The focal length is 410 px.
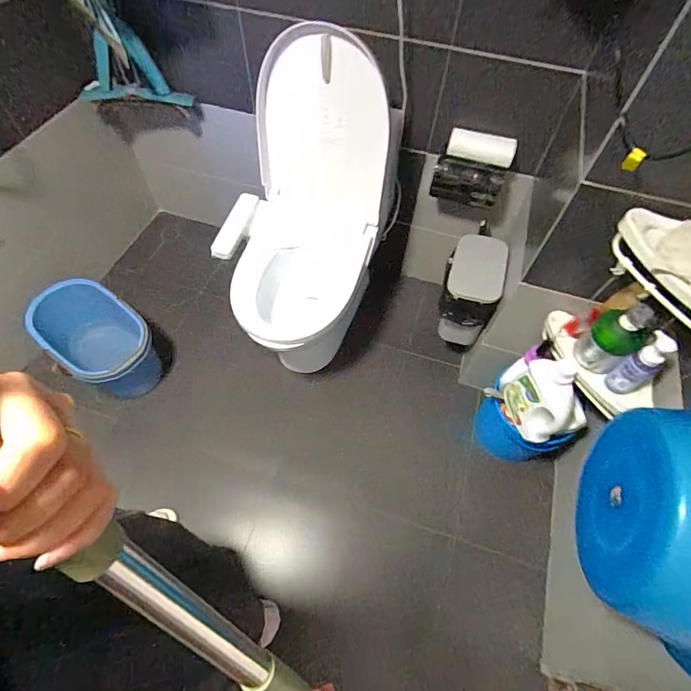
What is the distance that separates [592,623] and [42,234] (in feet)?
6.72

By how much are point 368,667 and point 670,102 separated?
1.51m

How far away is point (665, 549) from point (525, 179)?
0.99 m

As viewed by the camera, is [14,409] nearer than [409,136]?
Yes

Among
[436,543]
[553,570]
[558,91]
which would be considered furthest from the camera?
[436,543]

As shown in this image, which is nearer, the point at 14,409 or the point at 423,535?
the point at 14,409

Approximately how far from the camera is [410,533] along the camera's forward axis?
1357 mm

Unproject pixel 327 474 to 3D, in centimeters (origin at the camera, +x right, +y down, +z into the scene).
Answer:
(-6.5, 47.7, 149.8)

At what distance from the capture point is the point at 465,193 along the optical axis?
50.34 inches

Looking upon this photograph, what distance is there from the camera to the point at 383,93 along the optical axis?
1.14 meters

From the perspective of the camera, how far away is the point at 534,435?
110.2 cm

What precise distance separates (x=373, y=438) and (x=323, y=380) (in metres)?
0.30

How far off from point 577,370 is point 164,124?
64.07 inches

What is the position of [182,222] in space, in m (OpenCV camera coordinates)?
(-0.805, -0.610, 2.003)

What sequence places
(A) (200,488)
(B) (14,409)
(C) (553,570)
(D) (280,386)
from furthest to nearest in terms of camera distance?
(D) (280,386) → (A) (200,488) → (C) (553,570) → (B) (14,409)

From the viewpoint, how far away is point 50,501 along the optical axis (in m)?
0.17

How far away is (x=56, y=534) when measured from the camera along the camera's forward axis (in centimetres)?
17.8

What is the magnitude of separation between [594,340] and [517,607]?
2.675 ft

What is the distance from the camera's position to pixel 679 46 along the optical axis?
57.7 centimetres

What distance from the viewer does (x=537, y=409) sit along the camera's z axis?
105.8 cm

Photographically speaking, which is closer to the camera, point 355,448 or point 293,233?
point 293,233

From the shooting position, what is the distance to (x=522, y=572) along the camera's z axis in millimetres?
1233

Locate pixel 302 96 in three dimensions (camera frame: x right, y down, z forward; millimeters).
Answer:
(-115, -669, 1090)
